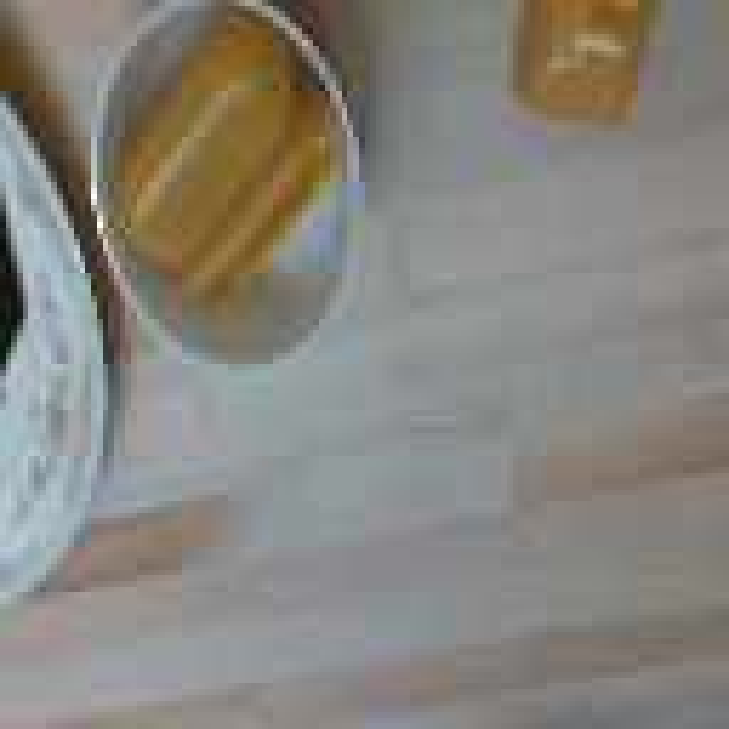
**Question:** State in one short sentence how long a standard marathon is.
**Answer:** A standard marathon is about 42.2 kilometres long.

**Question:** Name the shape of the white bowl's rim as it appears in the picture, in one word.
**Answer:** Oval

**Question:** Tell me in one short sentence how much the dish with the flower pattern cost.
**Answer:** I can't tell its price from a photo.

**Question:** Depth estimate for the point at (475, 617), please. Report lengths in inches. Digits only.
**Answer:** 16.8

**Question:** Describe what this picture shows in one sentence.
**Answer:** A white bowl holding smooth mustard-yellow objects sits on a light wooden surface, with part of a floral-patterned dish on the left and an orange object at the top right.

